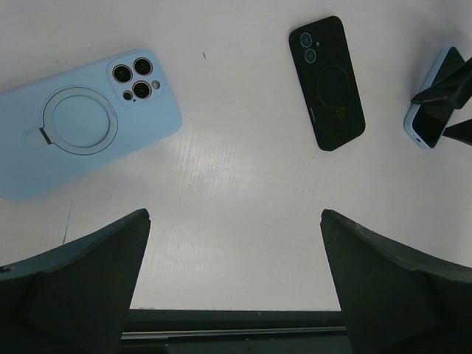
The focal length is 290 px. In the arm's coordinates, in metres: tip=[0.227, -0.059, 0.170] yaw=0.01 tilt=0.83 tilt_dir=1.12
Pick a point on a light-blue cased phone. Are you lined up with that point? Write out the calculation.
Light-blue cased phone: at (68, 123)
Where the gripper would land if it went straight down: (167, 175)
Offset right in the image ≈ -0.082 m
Offset up in the image ≈ 0.051 m
Image right, in the arm's axes = (cos(yaw), sin(yaw)) = (cos(0.01), sin(0.01)) = (1.000, 0.010)
Image up, in the arm's axes = (-sin(yaw), cos(yaw)) = (-0.010, 1.000)
Move = offset right × image right + offset up × image up = -0.082 × (1.000, 0.010) + 0.051 × (-0.010, 1.000) = (-0.083, 0.050) m
New position = tip + move = (0.227, -0.059) + (-0.083, 0.050) = (0.144, -0.009) m
Length of the move = √((-0.083)² + 0.050²) = 0.097 m
Lined up (within 0.02 m)? 0.097 ≥ 0.02, so no
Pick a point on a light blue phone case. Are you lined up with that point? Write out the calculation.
Light blue phone case: at (415, 107)
Where the gripper would land if it went straight down: (167, 175)
Offset right in the image ≈ 0.356 m
Offset up in the image ≈ 0.079 m
Image right, in the arm's axes = (cos(yaw), sin(yaw)) = (cos(0.01), sin(0.01)) = (1.000, 0.010)
Image up, in the arm's axes = (-sin(yaw), cos(yaw)) = (-0.010, 1.000)
Move = offset right × image right + offset up × image up = 0.356 × (1.000, 0.010) + 0.079 × (-0.010, 1.000) = (0.355, 0.083) m
New position = tip + move = (0.227, -0.059) + (0.355, 0.083) = (0.582, 0.024) m
Length of the move = √(0.355² + 0.083²) = 0.365 m
Lined up (within 0.02 m)? 0.365 ≥ 0.02, so no
